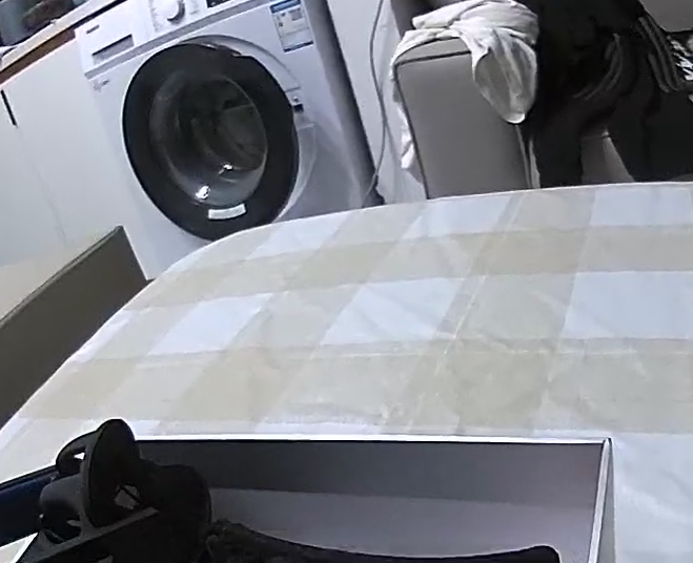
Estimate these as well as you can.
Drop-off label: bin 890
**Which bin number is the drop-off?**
The drop-off is bin 890.

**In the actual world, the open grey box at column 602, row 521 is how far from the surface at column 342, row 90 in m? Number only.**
1.27

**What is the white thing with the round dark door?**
It is a front-loading washing machine.

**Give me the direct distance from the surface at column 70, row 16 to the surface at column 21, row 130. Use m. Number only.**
0.41

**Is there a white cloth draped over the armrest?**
Yes, there is.

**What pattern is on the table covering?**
Beige and white checks

